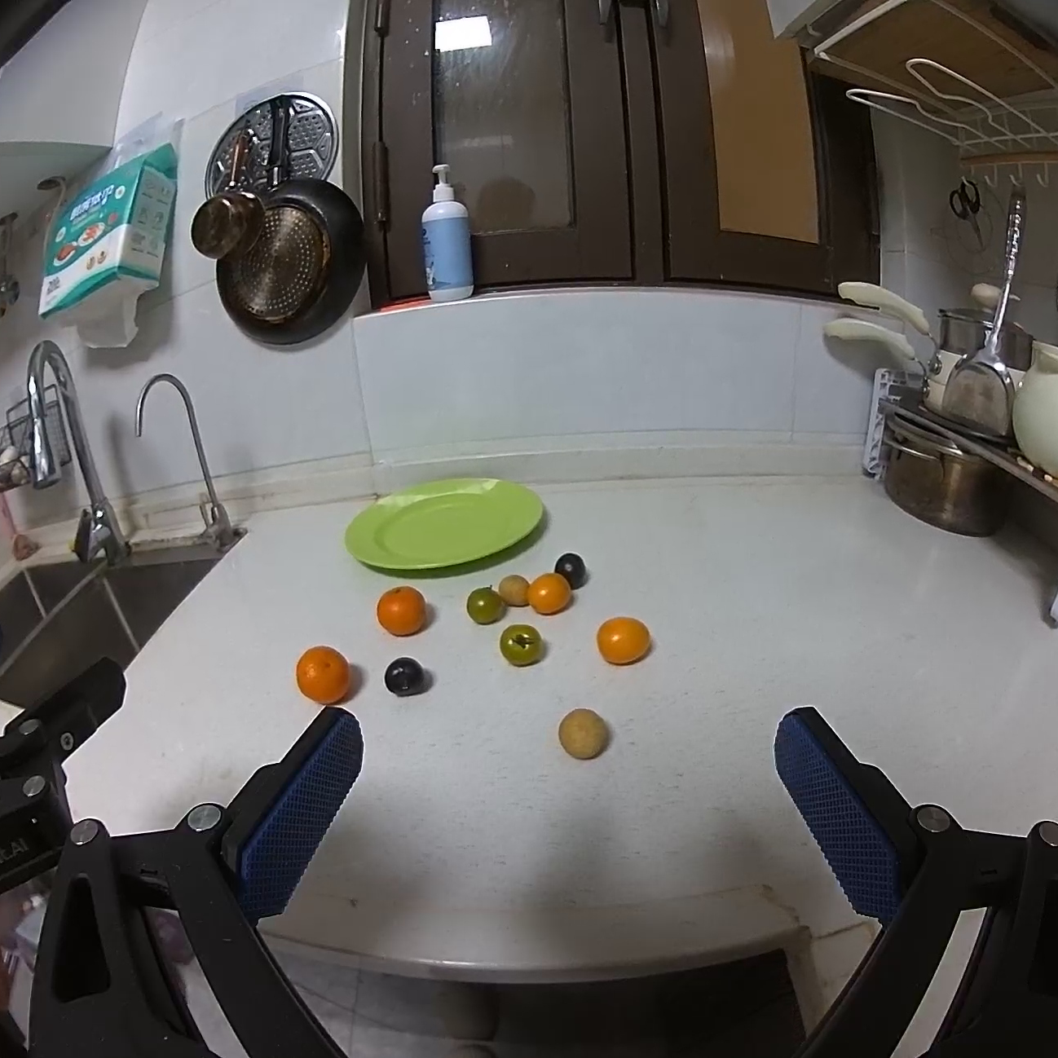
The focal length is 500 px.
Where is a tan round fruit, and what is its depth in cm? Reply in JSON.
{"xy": [582, 733], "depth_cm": 26.7}
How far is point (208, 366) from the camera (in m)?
0.543
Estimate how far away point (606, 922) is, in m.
0.185
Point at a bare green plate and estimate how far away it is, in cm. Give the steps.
Location: (455, 520)
Opposite edges: (345, 542), (542, 505)
Apparent size = √((542 - 345)² + (542 - 505)²) = 200 px
Real size ≈ 21.6 cm
Distance from the camera = focal length · real size / apparent size = 500 · 21.6 / 200 = 54.0 cm
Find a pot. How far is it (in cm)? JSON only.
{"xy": [949, 487], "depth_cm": 47.2}
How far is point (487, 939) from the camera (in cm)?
17.8
